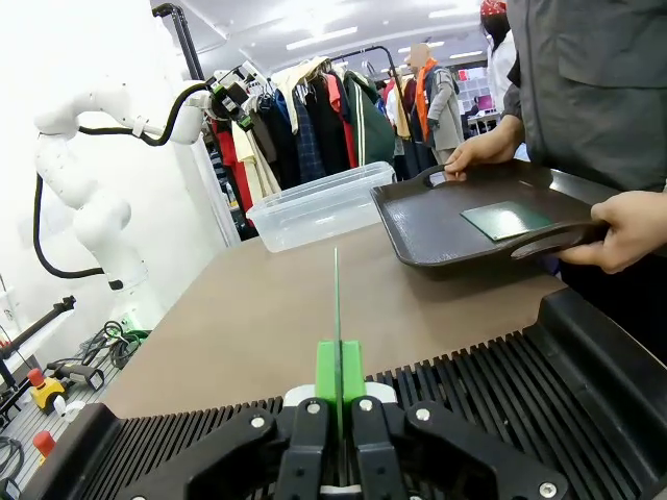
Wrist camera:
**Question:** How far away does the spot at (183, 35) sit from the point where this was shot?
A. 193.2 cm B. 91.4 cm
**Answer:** A

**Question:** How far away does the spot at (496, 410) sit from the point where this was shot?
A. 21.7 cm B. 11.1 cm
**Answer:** A

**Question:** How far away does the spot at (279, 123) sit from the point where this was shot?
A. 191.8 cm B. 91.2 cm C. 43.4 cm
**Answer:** A

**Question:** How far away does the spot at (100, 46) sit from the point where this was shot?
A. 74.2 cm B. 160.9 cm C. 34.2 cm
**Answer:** B

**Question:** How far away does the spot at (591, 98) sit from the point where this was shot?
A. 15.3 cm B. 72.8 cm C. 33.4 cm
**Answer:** C

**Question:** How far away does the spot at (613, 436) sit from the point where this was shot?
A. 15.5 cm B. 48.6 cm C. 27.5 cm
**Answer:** A

